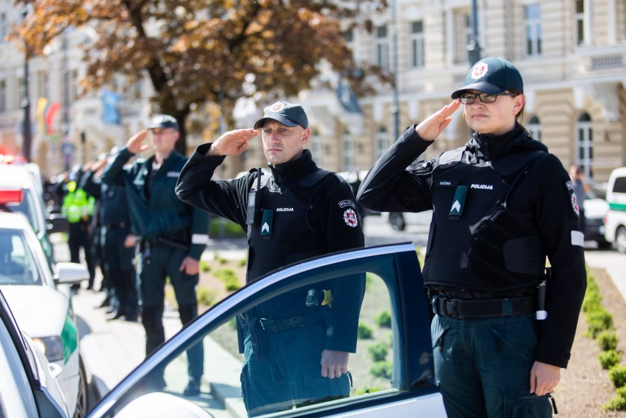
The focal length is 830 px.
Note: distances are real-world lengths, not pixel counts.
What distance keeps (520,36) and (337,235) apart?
2978 cm

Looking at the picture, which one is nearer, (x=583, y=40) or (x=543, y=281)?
(x=543, y=281)

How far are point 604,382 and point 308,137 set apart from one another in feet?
11.9

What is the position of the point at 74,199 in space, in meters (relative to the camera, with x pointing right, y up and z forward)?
(-3.89, 0.15, 13.53)

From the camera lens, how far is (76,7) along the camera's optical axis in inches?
810

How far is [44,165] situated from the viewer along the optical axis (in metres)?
61.2

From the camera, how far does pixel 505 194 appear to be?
120 inches

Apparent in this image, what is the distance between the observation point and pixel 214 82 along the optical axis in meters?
21.1

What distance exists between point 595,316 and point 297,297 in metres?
6.19

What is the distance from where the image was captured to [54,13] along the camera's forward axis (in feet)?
67.3

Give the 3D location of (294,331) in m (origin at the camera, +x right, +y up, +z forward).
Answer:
(-0.06, -0.41, 2.77)

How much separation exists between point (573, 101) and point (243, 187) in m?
28.2

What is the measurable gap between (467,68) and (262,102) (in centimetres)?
930

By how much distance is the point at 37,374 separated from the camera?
9.37ft

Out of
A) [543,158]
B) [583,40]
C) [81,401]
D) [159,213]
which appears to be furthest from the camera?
[583,40]

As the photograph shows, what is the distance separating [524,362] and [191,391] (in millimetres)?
2394

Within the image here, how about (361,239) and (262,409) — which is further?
(361,239)

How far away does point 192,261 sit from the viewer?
20.8ft

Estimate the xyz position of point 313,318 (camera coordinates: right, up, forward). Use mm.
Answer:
(1, -363, 2746)

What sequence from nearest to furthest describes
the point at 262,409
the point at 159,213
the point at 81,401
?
the point at 262,409, the point at 81,401, the point at 159,213

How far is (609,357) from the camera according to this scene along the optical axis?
6.34 m

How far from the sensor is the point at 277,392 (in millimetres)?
2646

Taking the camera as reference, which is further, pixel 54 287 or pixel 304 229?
pixel 54 287
